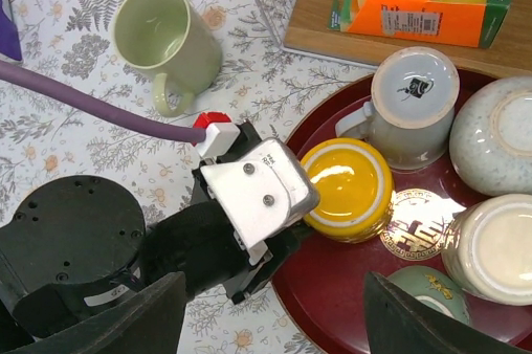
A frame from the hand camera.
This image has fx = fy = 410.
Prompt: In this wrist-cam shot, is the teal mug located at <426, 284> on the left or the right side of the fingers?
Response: Right

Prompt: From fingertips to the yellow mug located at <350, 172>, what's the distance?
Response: 20.7 cm

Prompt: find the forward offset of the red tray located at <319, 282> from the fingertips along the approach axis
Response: 14.8 cm

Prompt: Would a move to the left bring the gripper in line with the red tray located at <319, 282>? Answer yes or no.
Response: No

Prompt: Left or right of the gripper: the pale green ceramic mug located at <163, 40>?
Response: Left

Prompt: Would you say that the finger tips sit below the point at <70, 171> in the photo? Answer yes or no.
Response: Yes

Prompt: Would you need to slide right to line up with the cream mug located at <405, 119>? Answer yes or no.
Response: Yes

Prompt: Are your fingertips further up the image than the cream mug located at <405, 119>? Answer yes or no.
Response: No

